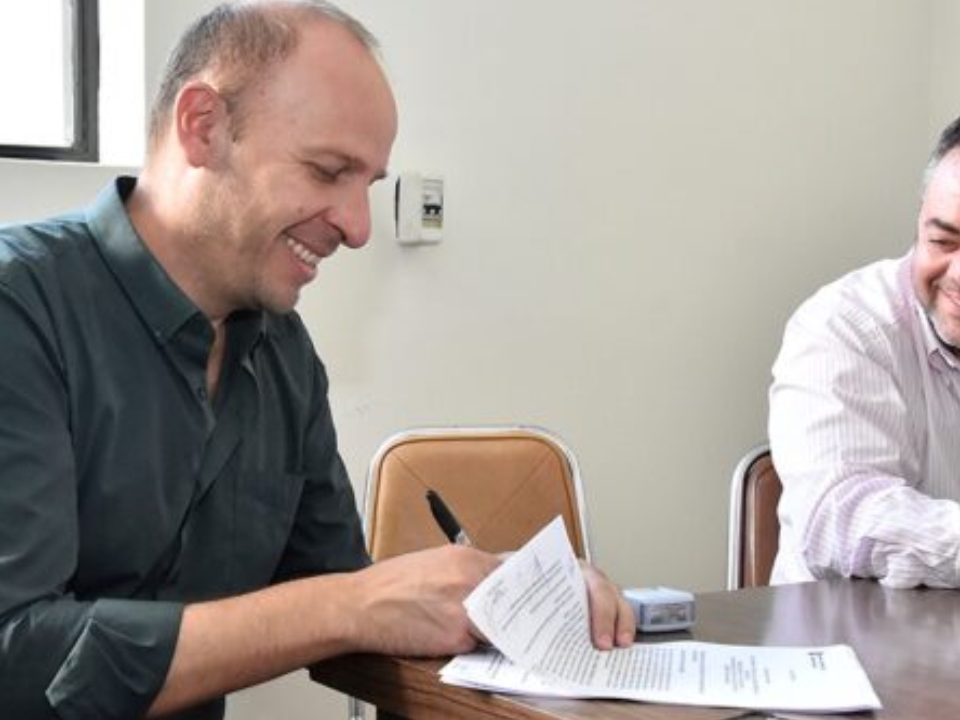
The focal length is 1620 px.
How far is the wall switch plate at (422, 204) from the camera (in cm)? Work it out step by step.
Endpoints: (418, 173), (418, 245)
Actual size ≈ 13.7 cm
Size in the image = 245 - 173 = 72 px
Distance = focal length · actual size / size in the image = 1620 · 13.7 / 72 = 308.2 cm
